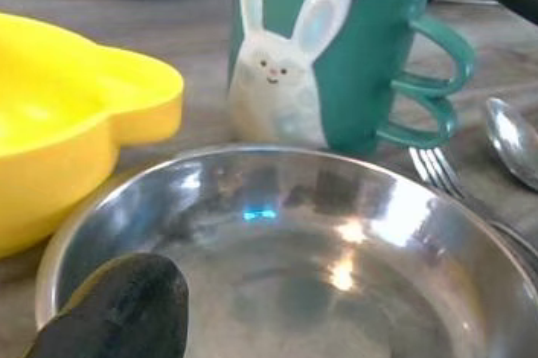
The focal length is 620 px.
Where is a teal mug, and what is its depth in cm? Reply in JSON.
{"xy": [331, 15], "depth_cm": 22.8}
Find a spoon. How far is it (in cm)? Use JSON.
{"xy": [525, 151], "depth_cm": 32.8}
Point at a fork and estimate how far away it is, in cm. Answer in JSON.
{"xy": [433, 166], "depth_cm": 31.5}
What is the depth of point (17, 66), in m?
0.232
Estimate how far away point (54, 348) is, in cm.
7.0
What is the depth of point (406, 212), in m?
0.244
